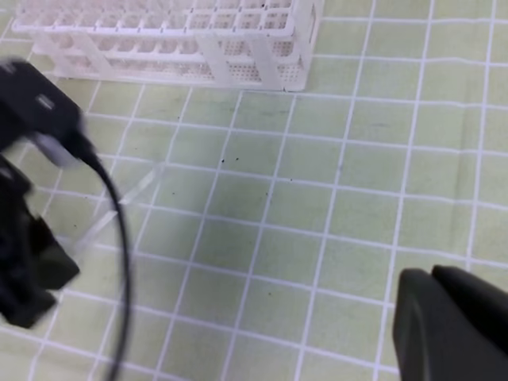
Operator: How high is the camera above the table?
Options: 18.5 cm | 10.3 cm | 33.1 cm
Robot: 33.1 cm
